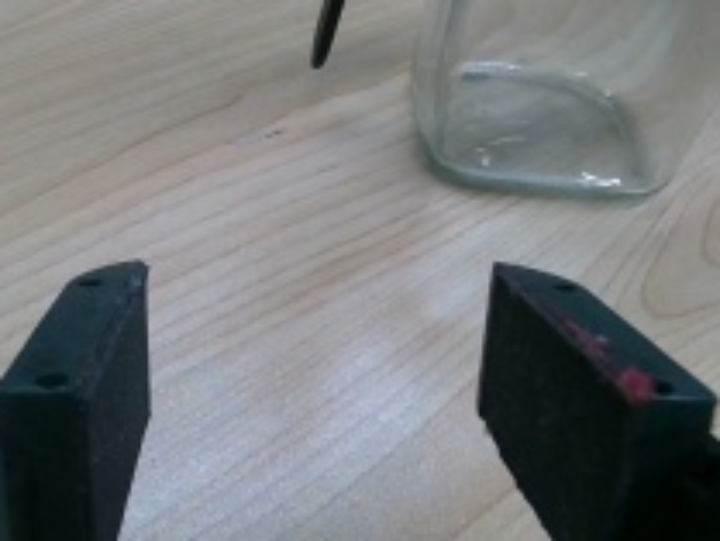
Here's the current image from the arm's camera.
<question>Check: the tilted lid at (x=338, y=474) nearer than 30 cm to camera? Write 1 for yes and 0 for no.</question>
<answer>I can't tell, because I don't see any tilted lid.</answer>
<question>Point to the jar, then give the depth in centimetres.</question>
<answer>(x=594, y=56), 18.8 cm</answer>
